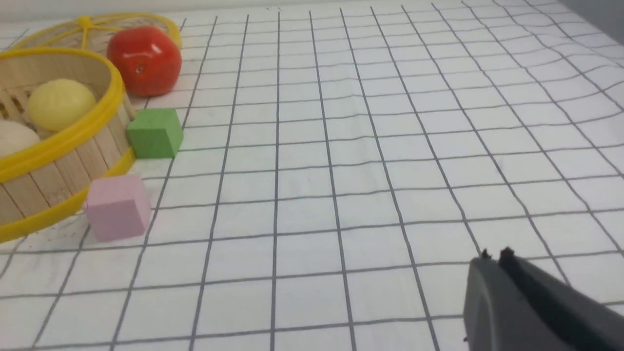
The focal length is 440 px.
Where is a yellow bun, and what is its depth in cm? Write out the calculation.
Pixel: (61, 100)
Edge pixels: (32, 121), (83, 85)
Size in pixels = sqrt((83 - 32)**2 + (121 - 85)**2) = 62 px
True size ~ 5.3 cm
Distance from the camera = focal length * true size / size in pixels = 440 * 5.3 / 62 = 37.6 cm
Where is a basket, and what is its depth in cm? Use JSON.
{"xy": [48, 173], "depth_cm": 33.2}
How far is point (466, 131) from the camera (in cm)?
42.6
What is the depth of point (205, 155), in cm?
41.6
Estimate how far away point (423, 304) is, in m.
0.279
